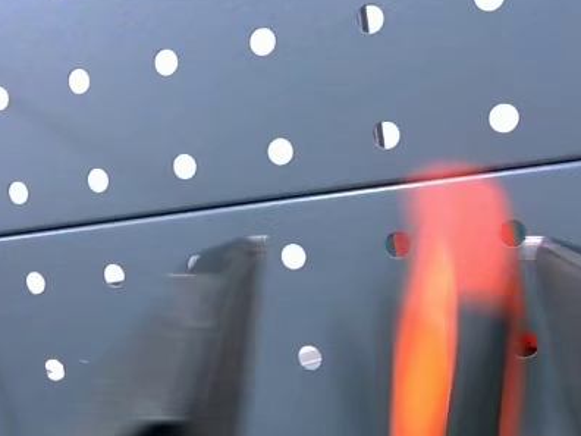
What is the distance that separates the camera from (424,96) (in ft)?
0.448

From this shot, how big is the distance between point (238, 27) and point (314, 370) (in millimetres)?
91

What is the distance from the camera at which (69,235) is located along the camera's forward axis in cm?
17.5

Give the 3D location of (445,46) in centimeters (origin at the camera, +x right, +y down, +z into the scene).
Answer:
(3.6, -4.0, 13.4)

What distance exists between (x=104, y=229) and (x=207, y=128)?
0.043m

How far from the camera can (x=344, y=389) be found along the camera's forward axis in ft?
0.483

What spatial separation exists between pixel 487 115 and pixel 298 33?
2.01 inches

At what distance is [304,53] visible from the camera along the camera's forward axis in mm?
146

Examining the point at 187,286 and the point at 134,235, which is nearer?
the point at 187,286

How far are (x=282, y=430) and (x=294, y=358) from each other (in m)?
0.021

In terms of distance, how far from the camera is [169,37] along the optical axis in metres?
0.159

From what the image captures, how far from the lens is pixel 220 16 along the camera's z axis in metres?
0.153

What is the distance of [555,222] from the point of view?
12.8 cm

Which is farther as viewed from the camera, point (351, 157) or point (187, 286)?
point (351, 157)

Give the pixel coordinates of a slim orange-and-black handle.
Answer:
(445, 355)

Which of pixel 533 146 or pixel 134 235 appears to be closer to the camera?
pixel 533 146

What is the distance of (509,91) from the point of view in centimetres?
13.0

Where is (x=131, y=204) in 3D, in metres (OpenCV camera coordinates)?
(-0.044, -0.004, 0.167)
